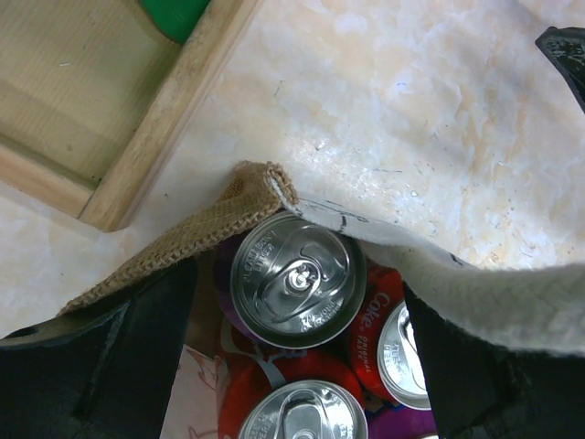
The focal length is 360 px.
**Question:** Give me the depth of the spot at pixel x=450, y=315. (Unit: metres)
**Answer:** 0.100 m, roughly.

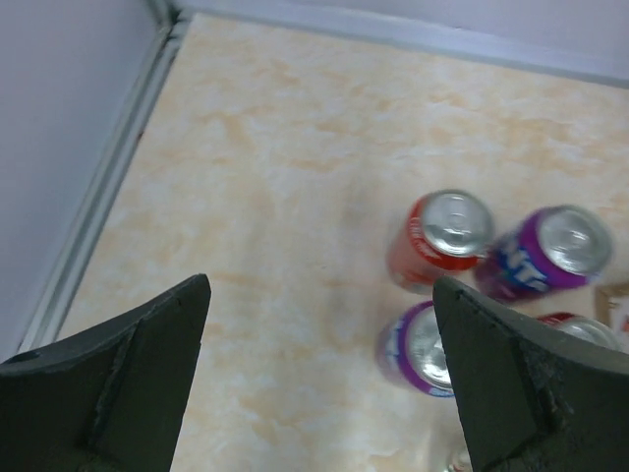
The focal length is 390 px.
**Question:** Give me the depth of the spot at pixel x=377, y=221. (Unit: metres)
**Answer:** 0.402 m, roughly.

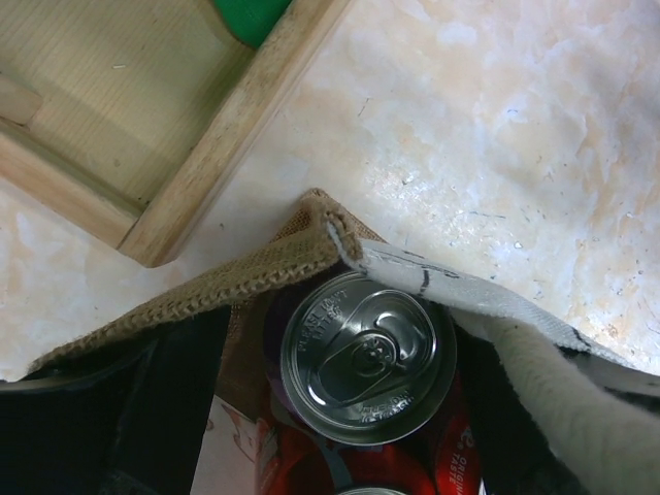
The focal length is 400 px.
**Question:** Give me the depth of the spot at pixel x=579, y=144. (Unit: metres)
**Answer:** 0.254 m, roughly.

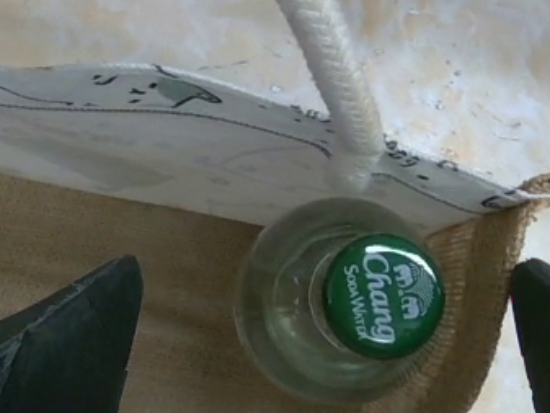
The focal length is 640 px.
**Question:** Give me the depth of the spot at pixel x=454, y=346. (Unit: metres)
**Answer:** 0.166 m, roughly.

